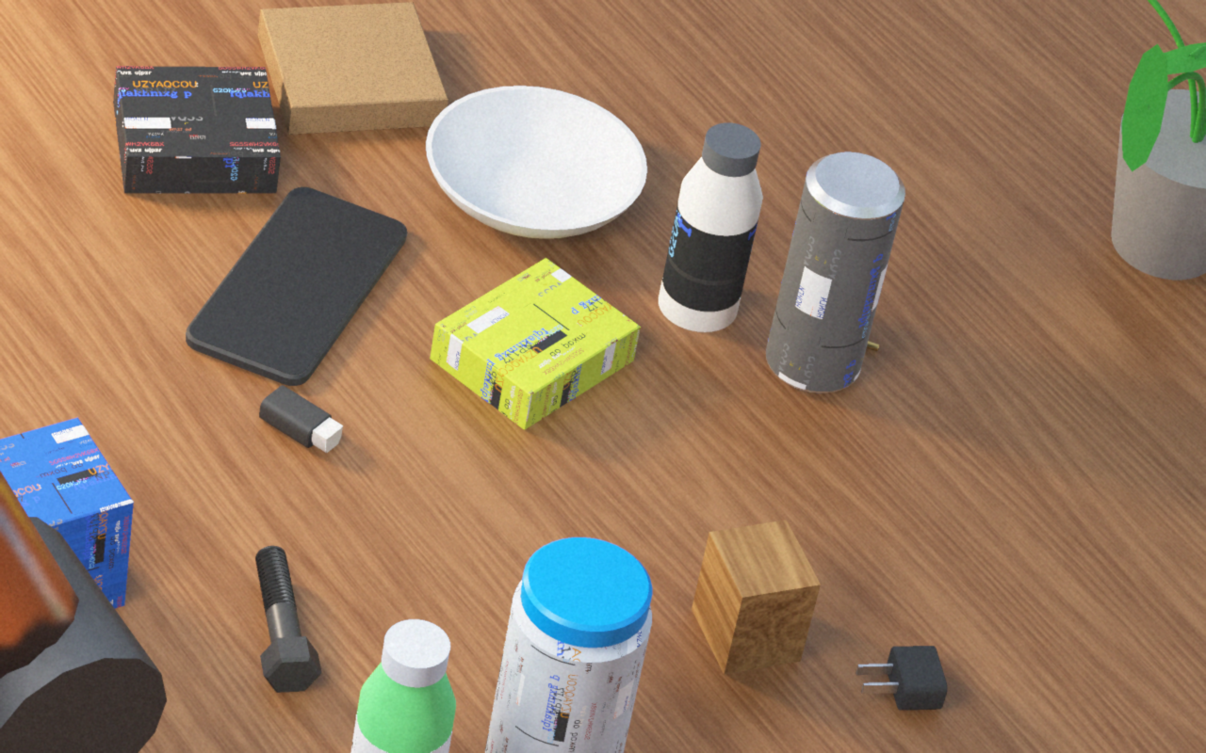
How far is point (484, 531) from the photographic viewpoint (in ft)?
6.57

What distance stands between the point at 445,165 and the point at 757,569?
377mm

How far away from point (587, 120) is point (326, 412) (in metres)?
0.29

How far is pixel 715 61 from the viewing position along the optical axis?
91.44 inches

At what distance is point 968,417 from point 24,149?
547mm

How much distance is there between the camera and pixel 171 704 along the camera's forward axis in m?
1.89

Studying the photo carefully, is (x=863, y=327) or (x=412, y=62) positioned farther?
(x=412, y=62)

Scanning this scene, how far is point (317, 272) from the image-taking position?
2120 millimetres

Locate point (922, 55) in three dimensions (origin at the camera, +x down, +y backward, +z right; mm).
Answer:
(-195, -2357, 194)

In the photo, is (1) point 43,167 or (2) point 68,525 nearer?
(2) point 68,525

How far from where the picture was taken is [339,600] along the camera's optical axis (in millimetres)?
1953

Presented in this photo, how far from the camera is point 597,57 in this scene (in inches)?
90.90

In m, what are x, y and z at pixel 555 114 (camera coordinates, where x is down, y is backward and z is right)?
(-0.151, -2.234, -0.027)

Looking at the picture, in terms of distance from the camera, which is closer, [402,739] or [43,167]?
[402,739]

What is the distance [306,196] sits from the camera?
2.17 metres

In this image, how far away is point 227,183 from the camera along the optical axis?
2164mm

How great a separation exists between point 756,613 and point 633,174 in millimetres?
361
